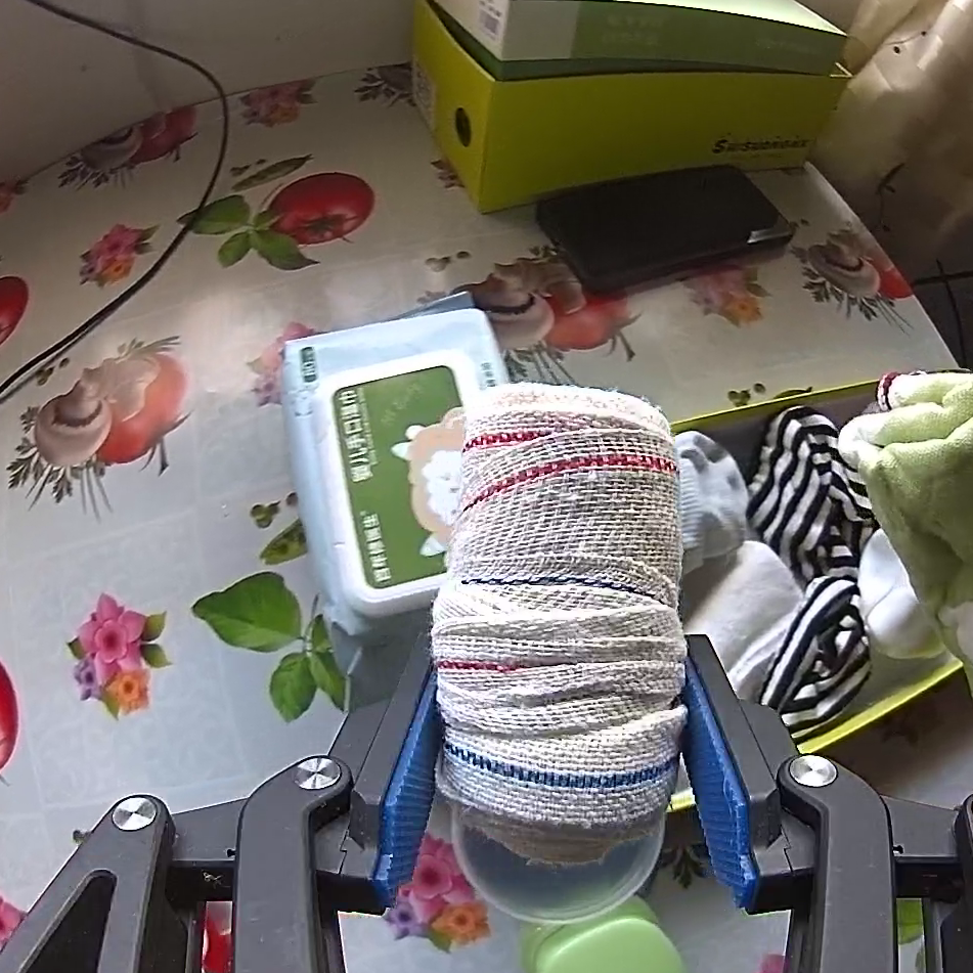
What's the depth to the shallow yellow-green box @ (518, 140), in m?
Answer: 0.311 m.
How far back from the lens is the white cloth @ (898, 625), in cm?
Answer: 24.8 cm.
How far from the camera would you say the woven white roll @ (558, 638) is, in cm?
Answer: 9.4 cm.
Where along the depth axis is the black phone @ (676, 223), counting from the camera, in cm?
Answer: 36.3 cm.
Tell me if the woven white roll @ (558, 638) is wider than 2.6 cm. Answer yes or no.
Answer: Yes.
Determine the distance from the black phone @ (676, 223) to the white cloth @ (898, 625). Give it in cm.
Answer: 26.7 cm.
